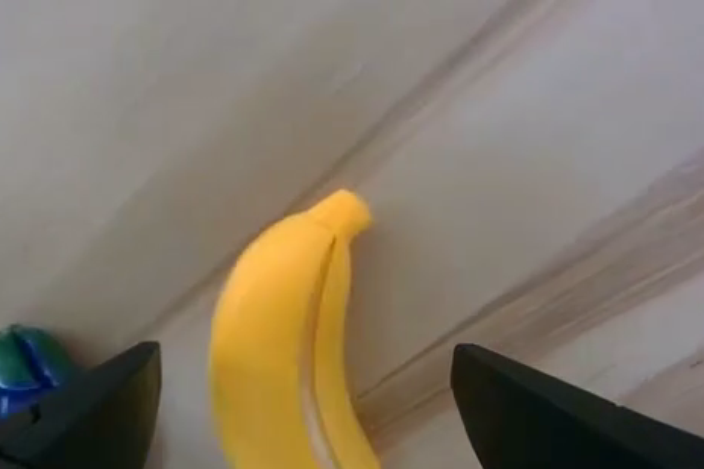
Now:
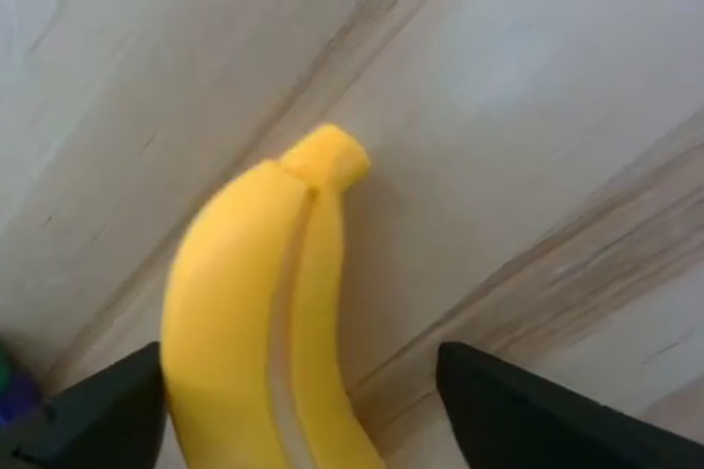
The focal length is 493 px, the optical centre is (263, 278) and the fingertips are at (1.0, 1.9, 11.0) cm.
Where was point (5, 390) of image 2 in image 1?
[65, 381]
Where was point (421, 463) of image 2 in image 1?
[407, 463]
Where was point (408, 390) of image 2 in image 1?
[400, 402]
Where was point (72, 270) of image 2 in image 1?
[134, 286]
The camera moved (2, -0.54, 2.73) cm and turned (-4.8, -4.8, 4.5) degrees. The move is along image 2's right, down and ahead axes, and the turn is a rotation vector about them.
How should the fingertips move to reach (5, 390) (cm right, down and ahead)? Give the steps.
Match in image 1: (65, 381)
Lens distortion: small
Without the rotation = (65, 381) rotated by (4.8, 4.8, -4.5) degrees = (121, 349)
Shift in x = 121 - 5 = 116 px
Pixels from centre = 121 - 263 = -142 px
Depth = (focal length * move right - pixels from centre * move ahead) / shift = (493 * 2 - (-142) * 2.73) / 116 = (986 - (-387.66)) / 116 = 1373.66 / 116 = 11.8 cm
Right of the camera = (x - centre x) * depth / focal length = (5 - 263) * 11.8 / 493 = -6.2 cm
Down from the camera = (y - centre y) * depth / focal length = (390 - 278) * 11.8 / 493 = 2.7 cm
From the fingertips = (right, down, depth) - fingertips = (-6.2, 2.7, 11.8) - (1.0, 1.9, 11.0) = (-7.2, 0.8, 0.8) cm
Is that point where the fingertips would close? no
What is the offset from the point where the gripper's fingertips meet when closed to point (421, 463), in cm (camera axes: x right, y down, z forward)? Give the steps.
Match in image 1: (407, 463)
Lens distortion: small
Without the rotation = (407, 463) rotated by (4.8, 4.8, -4.5) degrees = (461, 409)
Shift in y = 409 - 463 = -54 px
Pixels from centre = 409 - 278 = 131 px
Depth = (focal length * move down - pixels from centre * move ahead) / shift = (493 * (-0.54) - 131 * 2.73) / (-54) = (-266.22 - 357.63) / (-54) = -623.85 / (-54) = 11.6 cm
Right of the camera = (x - centre x) * depth / focal length = (421 - 263) * 11.6 / 493 = 3.7 cm
Down from the camera = (y - centre y) * depth / focal length = (463 - 278) * 11.6 / 493 = 4.4 cm
From the fingertips = (right, down, depth) - fingertips = (3.7, 4.4, 11.6) - (1.0, 1.9, 11.0) = (2.7, 2.5, 0.6) cm
Is that point where the fingertips would close? no
